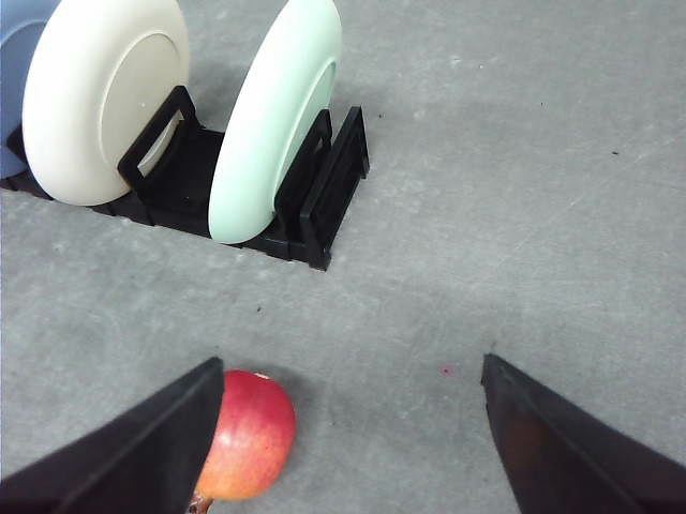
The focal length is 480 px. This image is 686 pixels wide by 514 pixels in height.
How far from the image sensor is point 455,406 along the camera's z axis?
0.349 meters

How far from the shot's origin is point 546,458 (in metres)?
0.092

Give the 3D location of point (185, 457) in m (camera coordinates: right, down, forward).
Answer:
(-0.034, 0.042, 0.100)

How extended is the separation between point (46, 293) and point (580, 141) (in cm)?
51.3

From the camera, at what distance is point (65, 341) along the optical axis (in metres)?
0.411

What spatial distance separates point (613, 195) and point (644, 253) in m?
0.061

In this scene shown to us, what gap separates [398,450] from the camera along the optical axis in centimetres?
33.8

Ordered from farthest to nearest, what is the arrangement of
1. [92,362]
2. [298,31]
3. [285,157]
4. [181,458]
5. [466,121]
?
[466,121] → [92,362] → [285,157] → [298,31] → [181,458]

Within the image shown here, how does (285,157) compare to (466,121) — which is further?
(466,121)

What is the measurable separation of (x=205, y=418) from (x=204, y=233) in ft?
1.179

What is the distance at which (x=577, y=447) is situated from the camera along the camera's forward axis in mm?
81

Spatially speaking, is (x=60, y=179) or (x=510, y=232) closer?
(x=60, y=179)

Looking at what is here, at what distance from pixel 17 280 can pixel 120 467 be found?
1.517ft

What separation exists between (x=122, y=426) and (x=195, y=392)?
0.059 feet

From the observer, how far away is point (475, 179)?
45.5 cm

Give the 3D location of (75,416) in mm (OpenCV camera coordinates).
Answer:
(-213, 124, 375)

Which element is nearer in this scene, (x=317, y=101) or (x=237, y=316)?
(x=317, y=101)

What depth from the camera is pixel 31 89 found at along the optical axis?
311 mm

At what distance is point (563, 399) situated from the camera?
0.100 meters

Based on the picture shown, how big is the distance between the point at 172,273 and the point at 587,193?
0.378 metres

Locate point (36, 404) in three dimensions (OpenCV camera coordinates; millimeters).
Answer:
(-249, 117, 383)

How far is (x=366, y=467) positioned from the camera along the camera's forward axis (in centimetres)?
33.4

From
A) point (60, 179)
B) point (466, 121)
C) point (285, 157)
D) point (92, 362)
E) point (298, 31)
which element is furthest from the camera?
point (466, 121)
